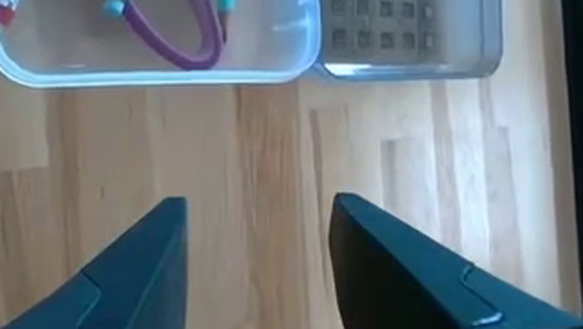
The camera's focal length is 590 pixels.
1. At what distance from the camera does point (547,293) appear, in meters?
About 0.435m.
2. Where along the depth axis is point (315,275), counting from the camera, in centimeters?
About 30.8cm.
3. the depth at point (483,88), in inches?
About 15.1in.
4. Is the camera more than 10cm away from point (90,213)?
Yes.
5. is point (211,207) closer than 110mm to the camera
No.
